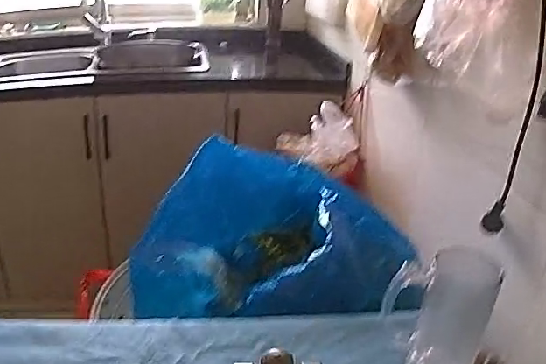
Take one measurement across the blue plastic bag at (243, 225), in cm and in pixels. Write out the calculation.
Physical size ≈ 40.0 cm
Opposite edges: (147, 227), (391, 224)
Size in the image = √((391 - 147)² + (227 - 224)²) = 244 px
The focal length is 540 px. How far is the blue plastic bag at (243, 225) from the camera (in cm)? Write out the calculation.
Depth = focal length × physical size / size in the image = 540 × 40.0 / 244 = 88.5 cm
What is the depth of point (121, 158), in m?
1.48
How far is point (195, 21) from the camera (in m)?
1.88
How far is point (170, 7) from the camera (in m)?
1.86
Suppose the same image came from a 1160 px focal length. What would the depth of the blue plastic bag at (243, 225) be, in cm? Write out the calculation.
Depth = focal length × physical size / size in the image = 1160 × 40.0 / 244 = 190.2 cm
